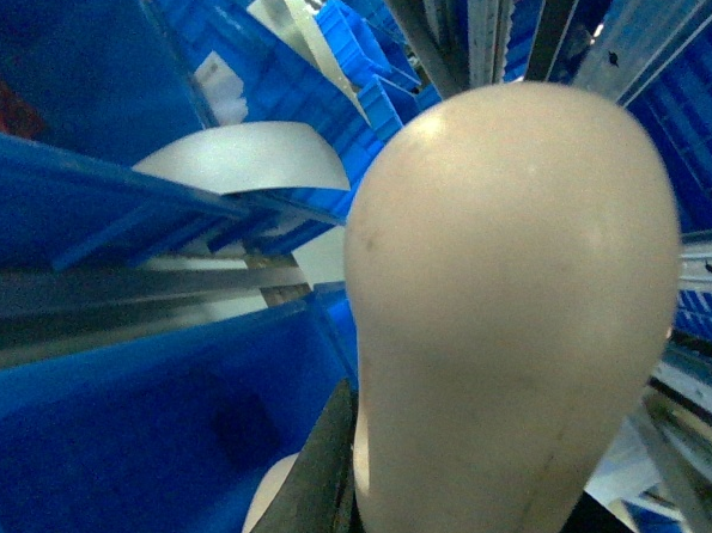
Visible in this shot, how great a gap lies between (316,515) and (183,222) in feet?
1.647

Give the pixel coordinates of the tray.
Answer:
(283,372)

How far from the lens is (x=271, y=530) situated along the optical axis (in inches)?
2.44

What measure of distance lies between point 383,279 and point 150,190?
1.204 feet

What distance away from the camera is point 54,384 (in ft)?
0.754

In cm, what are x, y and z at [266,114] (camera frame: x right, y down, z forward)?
(-11.7, -19.9, 63.6)

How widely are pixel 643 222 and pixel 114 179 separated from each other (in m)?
0.354

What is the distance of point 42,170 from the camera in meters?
0.280

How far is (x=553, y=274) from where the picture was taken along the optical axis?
5.1 cm

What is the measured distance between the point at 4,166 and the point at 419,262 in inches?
11.41

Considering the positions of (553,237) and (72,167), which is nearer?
(553,237)

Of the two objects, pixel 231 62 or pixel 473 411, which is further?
pixel 231 62

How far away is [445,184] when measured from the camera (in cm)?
5.6

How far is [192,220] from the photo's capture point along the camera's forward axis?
1.736ft

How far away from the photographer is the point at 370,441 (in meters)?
0.066

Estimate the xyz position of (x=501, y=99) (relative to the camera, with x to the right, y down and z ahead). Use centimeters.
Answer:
(1.8, -2.1, 6.1)

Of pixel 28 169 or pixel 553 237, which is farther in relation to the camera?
pixel 28 169

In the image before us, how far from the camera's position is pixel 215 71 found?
62.2 centimetres
